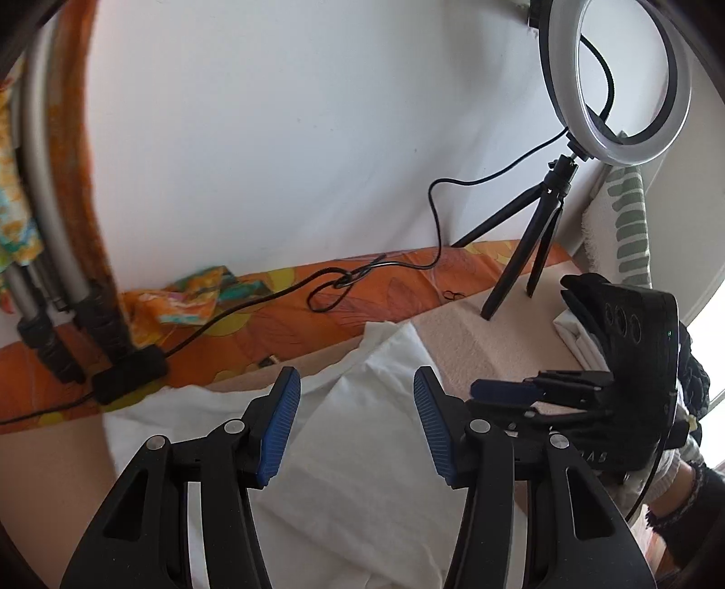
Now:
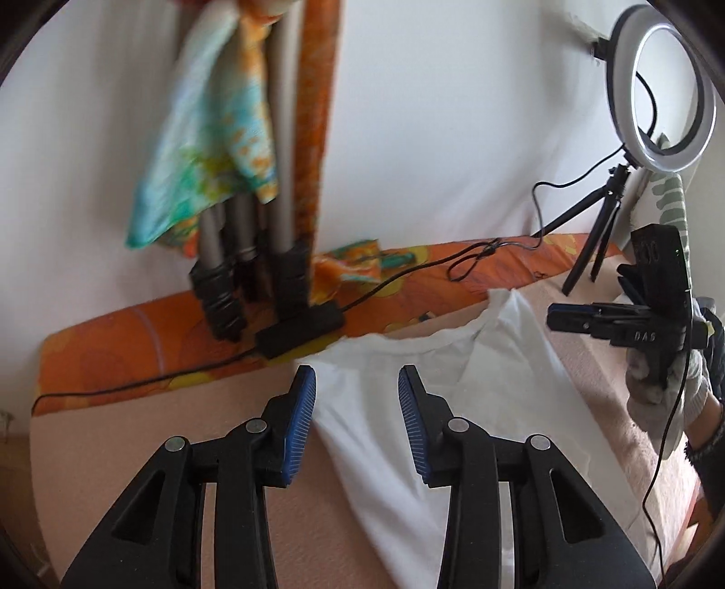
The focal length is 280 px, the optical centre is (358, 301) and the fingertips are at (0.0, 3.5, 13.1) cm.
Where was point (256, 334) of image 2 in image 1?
[92, 378]
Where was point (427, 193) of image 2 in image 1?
[285, 206]
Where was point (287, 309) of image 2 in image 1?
[112, 354]
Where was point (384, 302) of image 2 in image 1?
[221, 343]
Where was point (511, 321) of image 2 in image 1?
[388, 369]
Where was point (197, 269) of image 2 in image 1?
[22, 321]
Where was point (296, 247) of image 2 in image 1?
[90, 295]
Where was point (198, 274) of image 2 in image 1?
[22, 326]
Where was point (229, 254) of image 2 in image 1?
[45, 304]
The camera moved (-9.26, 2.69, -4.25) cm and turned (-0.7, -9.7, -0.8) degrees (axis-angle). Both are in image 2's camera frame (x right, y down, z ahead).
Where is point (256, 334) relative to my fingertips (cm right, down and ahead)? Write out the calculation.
Match in image 1: (92, 378)
Lens distortion: too large to triangulate
Depth by eye ≈ 20.1 cm
Right of the camera ≈ -7.7 cm
Down from the camera ≈ 2.5 cm
Offset = (right, down, depth) - fingertips = (-7.7, 2.5, 20.1) - (0.0, 3.5, 13.1) = (-7.7, -1.0, 7.0) cm
Would closing now pinch that exact spot? no
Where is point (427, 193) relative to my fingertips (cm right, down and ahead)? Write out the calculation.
Match in image 1: (285, 206)
Lens distortion: too large to triangulate
Depth by eye ≈ 25.2 cm
Right of the camera ≈ 6.8 cm
Down from the camera ≈ -10.5 cm
Offset = (right, down, depth) - fingertips = (6.8, -10.5, 25.2) - (0.0, 3.5, 13.1) = (6.8, -14.0, 12.1) cm
Would closing now pinch that exact spot? no
